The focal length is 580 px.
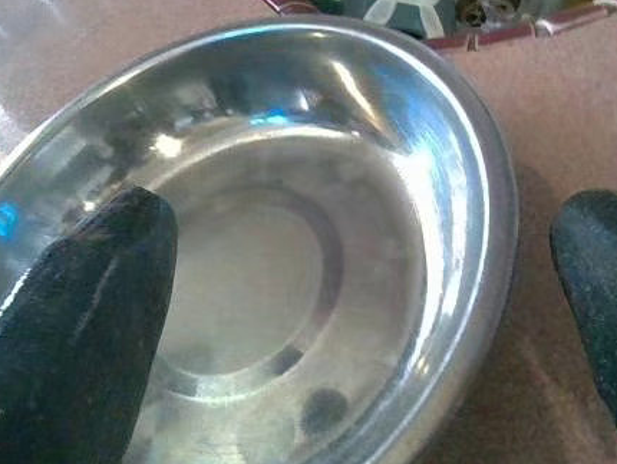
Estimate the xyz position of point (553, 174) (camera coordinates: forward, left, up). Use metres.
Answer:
(0.137, -0.059, 0.014)

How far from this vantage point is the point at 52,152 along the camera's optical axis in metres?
0.173

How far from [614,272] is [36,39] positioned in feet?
0.899

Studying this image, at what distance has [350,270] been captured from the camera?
143mm

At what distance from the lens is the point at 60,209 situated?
17.5cm

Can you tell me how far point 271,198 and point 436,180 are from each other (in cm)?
4.9

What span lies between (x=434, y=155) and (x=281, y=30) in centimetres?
5.7

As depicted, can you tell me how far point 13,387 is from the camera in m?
0.058

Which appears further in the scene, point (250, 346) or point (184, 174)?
point (184, 174)

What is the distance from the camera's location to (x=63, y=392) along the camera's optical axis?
63mm

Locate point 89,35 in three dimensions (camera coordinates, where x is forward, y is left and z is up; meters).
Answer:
(0.253, 0.097, 0.088)

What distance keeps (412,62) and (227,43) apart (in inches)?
2.19

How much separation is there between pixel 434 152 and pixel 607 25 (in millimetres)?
71

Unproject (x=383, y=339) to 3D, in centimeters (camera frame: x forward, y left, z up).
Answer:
(13.1, -1.7, -2.4)

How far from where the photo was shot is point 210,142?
18.1 cm

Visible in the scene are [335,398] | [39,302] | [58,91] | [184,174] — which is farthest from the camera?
[58,91]

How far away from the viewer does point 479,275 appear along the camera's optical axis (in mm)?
104

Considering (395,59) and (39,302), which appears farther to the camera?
(395,59)

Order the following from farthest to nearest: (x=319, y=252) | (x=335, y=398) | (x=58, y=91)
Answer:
(x=58, y=91)
(x=319, y=252)
(x=335, y=398)

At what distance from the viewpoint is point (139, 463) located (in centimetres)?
13.8

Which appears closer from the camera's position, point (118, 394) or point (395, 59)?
point (118, 394)

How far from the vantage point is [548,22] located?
0.547 ft

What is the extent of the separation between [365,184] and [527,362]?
0.202 feet
